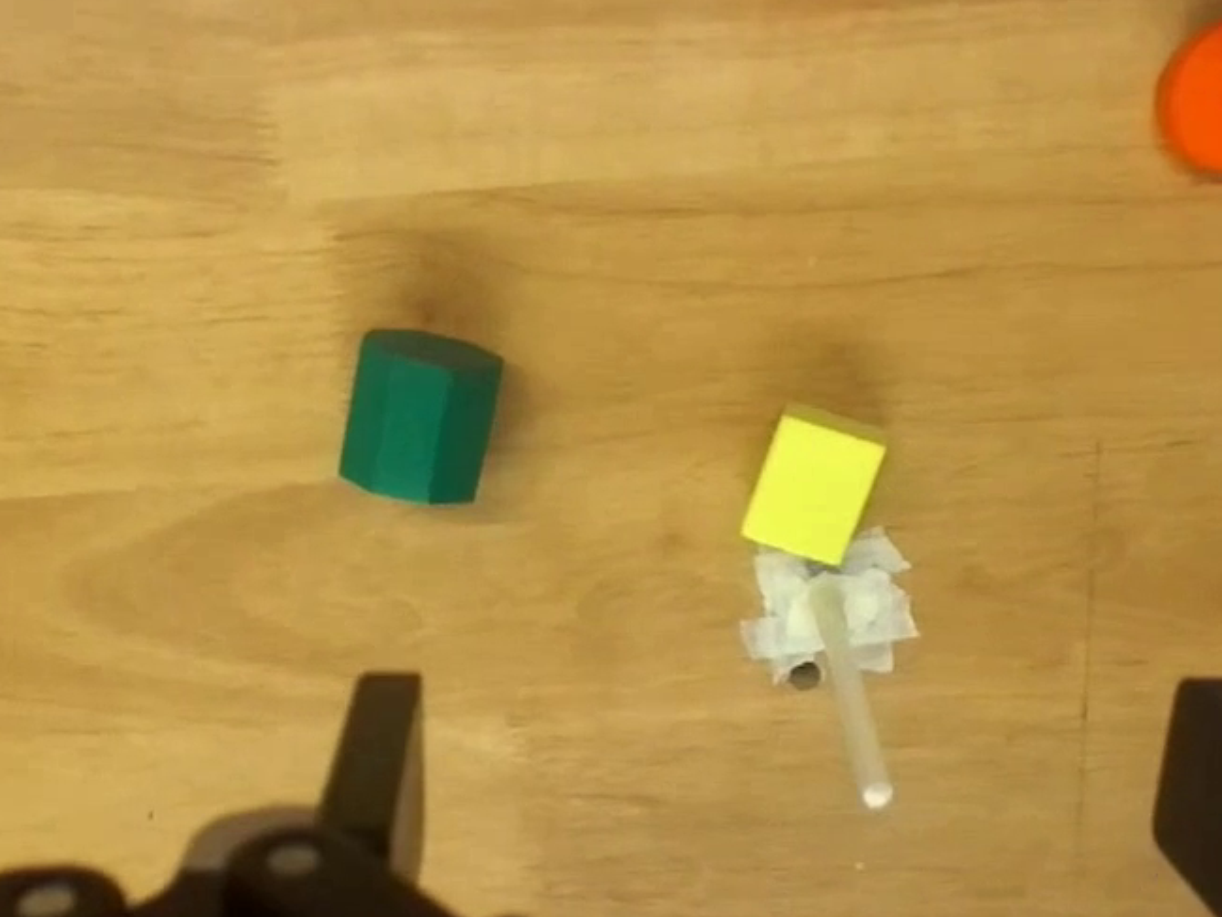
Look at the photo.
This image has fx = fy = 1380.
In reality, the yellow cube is 28 millimeters wide.
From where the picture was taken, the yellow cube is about 354 millimeters away.
